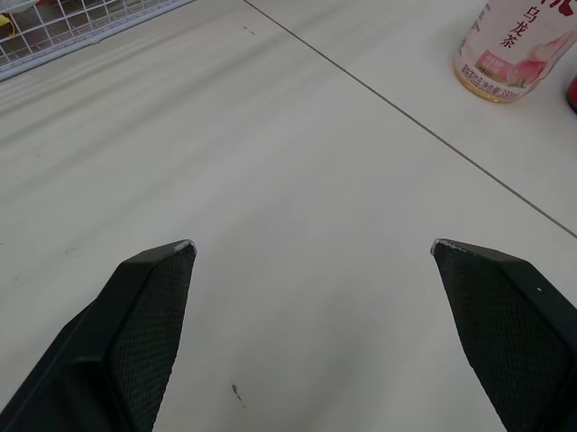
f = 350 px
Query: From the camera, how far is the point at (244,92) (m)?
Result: Somewhere near 0.242 metres.
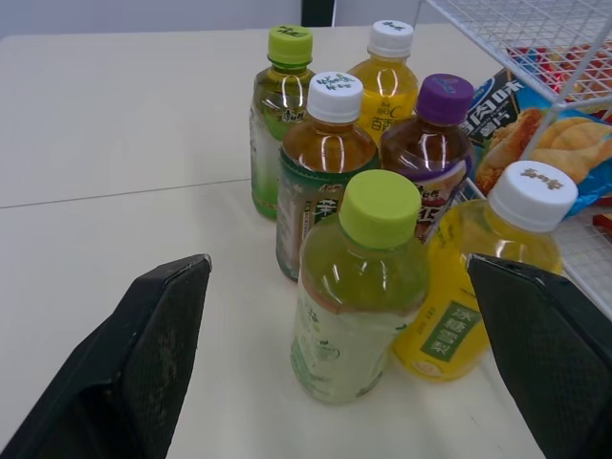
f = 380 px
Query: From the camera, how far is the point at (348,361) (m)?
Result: Somewhere near 0.192 metres.
